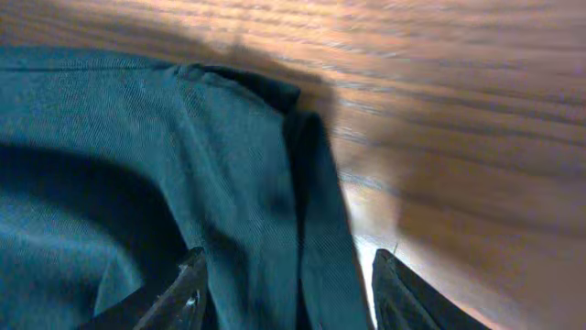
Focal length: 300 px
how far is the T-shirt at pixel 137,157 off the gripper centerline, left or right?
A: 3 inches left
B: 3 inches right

A

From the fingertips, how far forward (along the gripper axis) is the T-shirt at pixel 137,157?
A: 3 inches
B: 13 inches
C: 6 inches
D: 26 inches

A

